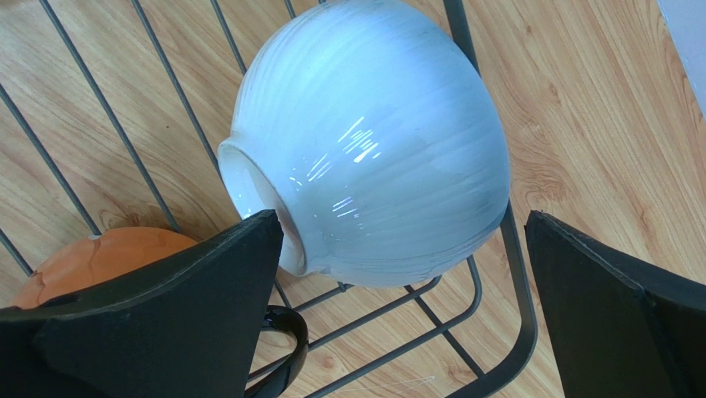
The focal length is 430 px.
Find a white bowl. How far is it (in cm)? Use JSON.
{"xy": [362, 150], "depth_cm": 12.2}
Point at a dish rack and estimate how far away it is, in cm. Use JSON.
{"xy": [489, 380], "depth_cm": 18.1}
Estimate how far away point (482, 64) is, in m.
0.266
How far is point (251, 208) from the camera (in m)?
0.158
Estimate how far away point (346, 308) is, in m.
0.276
